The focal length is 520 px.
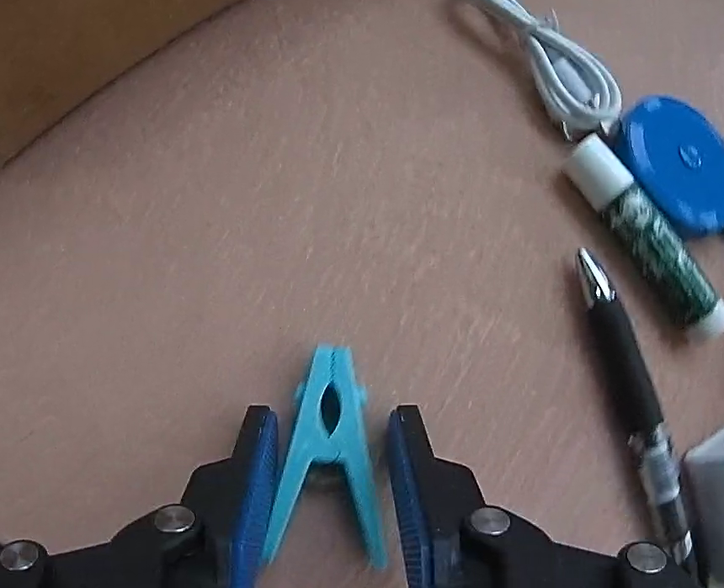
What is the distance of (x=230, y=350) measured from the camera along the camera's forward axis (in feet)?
0.430

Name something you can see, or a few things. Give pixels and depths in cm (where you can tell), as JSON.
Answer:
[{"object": "green-patterned tube", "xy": [649, 234], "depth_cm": 13.2}, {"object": "pink mat", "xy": [245, 175], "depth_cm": 14.4}, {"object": "round blue tape measure", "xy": [678, 162], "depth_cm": 14.0}, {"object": "coiled white cable", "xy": [548, 57]}, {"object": "black pen", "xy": [628, 368], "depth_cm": 12.6}, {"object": "light blue clothespin", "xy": [329, 444], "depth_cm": 11.6}]

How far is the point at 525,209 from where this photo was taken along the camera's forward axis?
0.146 meters

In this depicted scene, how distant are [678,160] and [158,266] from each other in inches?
6.36

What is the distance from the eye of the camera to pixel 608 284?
0.132 meters

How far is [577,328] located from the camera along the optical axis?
0.453 feet

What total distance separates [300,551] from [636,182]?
0.139m

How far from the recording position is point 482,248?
0.142m

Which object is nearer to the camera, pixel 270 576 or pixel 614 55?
pixel 270 576

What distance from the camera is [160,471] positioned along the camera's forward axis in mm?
122

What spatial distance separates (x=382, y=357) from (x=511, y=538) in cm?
6.6

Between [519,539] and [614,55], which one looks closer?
[519,539]

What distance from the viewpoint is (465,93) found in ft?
0.510

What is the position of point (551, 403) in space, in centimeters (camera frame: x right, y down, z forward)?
(5.2, 3.0, 13.2)

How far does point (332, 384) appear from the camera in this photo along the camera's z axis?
0.123m

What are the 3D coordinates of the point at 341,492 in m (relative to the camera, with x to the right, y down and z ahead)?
(-0.005, 0.050, 0.124)

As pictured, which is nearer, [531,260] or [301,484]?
[301,484]

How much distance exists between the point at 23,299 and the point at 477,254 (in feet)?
0.436
